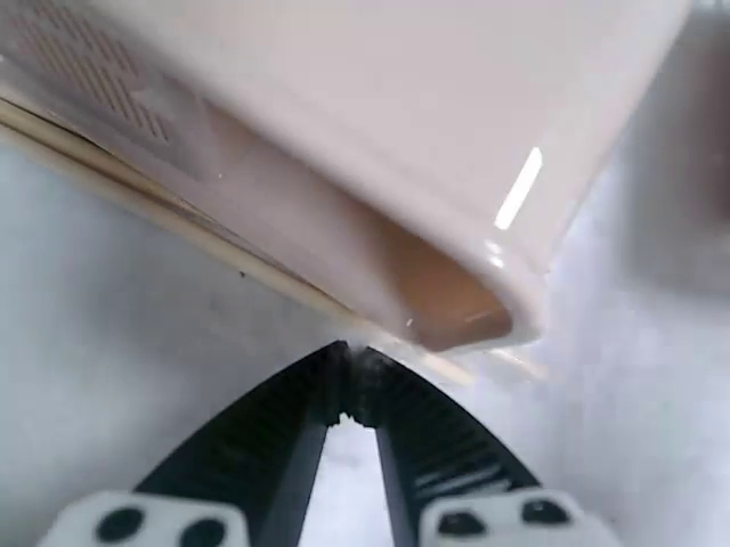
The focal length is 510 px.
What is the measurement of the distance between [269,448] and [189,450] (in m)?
0.014

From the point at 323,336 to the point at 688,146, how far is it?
14.8 cm

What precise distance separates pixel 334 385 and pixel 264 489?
0.040 m

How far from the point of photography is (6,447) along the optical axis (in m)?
0.140

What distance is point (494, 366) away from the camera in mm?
167

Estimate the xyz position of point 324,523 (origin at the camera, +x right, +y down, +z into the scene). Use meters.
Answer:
(-0.015, 0.074, 0.153)

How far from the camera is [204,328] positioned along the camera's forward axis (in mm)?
155

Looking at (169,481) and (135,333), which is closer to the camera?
(169,481)

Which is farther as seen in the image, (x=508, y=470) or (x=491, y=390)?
(x=491, y=390)

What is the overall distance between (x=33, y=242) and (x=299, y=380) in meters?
0.093

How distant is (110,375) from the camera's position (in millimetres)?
150

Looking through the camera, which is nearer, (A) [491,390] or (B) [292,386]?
(B) [292,386]

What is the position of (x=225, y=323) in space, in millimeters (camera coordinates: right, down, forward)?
(-46, 15, 156)

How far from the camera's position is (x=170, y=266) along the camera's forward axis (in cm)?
15.6

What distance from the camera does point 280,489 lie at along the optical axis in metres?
0.085

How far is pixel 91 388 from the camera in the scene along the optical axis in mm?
148

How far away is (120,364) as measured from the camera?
0.151 meters

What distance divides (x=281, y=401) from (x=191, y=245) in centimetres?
7.0

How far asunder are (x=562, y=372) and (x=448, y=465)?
3.56 inches

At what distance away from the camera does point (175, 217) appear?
0.516ft

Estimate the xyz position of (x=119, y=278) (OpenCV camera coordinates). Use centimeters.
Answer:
(-7.7, 0.1, 15.4)
